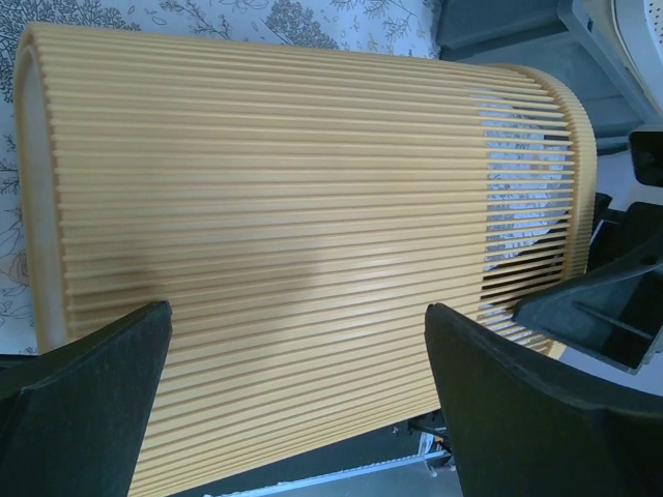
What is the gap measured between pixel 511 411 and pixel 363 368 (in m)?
0.120

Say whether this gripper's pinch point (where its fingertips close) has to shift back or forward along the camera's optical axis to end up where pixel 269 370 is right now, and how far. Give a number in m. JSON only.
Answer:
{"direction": "forward", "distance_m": 0.033}

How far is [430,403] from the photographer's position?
0.242 meters

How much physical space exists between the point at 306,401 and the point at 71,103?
0.148m

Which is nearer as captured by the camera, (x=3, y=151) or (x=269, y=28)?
(x=3, y=151)

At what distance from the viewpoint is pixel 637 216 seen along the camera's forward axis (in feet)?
0.990

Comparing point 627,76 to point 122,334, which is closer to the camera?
point 122,334

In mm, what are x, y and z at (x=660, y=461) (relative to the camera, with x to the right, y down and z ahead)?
(40, 26, 55)

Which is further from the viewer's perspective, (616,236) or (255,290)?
(616,236)

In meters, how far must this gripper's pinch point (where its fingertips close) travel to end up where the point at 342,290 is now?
0.048

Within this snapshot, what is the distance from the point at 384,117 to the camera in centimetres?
20.4

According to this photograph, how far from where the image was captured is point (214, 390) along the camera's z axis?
0.558 feet

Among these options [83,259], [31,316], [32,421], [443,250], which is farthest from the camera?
[31,316]

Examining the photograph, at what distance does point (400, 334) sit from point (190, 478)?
0.366 ft

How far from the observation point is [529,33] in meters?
0.478

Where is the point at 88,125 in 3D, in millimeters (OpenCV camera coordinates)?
(-81, -41, 143)

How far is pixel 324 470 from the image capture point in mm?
499

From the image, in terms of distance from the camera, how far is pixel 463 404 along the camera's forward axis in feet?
0.381

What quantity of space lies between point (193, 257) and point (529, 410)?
119mm

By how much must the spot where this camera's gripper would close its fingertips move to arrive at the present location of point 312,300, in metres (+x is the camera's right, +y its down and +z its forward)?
(0.003, 0.002, 0.038)

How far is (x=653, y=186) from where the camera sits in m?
0.317

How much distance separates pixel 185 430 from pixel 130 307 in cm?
5.4

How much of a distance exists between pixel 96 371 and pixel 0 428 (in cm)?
3.1

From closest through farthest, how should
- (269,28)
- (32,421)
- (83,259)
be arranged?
(32,421) < (83,259) < (269,28)

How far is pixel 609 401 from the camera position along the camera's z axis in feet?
0.232

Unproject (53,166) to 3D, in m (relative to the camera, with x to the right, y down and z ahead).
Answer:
(-0.090, -0.027, 0.138)

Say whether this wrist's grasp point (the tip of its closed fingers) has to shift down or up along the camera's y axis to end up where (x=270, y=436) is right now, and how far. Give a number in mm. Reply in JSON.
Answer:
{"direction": "down", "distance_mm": 62}
